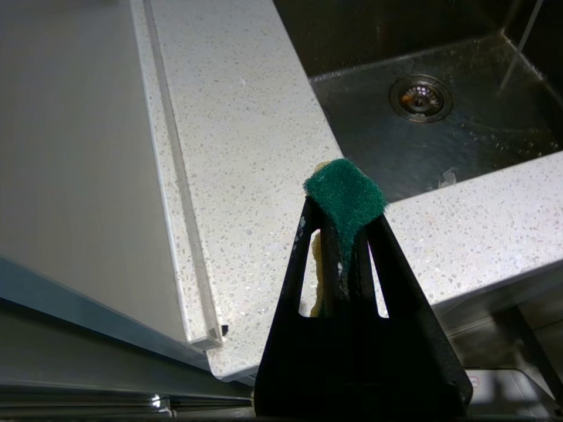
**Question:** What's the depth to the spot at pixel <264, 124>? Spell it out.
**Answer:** four hundred nine millimetres

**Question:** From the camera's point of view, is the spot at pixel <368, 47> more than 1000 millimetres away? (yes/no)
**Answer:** no

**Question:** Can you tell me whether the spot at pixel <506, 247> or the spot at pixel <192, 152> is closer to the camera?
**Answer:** the spot at pixel <506, 247>

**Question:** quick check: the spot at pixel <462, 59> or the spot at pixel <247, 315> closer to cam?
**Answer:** the spot at pixel <247, 315>

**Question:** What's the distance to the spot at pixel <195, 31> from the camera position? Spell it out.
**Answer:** four hundred ninety-four millimetres

